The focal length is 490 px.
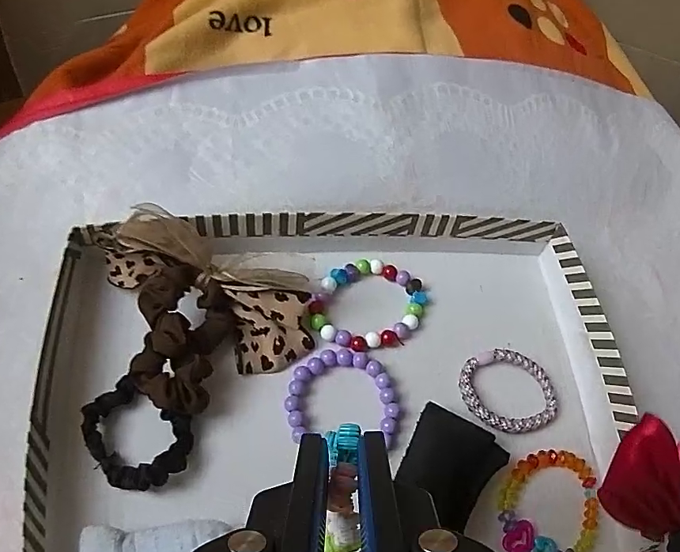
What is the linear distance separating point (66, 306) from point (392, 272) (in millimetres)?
205

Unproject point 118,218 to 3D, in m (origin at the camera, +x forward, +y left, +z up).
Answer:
(0.307, 0.151, 0.041)

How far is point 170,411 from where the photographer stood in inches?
9.34

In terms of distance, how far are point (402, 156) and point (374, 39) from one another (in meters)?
0.113

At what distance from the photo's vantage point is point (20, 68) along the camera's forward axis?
58.7 centimetres

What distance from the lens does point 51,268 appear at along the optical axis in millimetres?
297

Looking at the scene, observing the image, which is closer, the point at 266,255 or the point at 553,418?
the point at 553,418

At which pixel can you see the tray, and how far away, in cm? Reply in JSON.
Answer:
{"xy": [590, 298], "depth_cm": 28.7}

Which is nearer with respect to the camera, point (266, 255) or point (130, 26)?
point (266, 255)

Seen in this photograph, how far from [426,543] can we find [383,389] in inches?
7.61

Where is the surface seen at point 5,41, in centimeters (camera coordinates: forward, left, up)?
(54.1, 49.9, 36.7)

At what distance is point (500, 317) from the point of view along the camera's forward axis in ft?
1.013

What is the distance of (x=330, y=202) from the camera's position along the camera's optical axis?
0.326 m

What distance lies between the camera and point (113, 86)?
0.330 m

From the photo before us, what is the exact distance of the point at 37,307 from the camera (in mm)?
280

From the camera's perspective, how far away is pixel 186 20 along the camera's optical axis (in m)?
0.347

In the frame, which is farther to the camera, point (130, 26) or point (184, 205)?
point (130, 26)

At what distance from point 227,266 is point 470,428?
162 mm
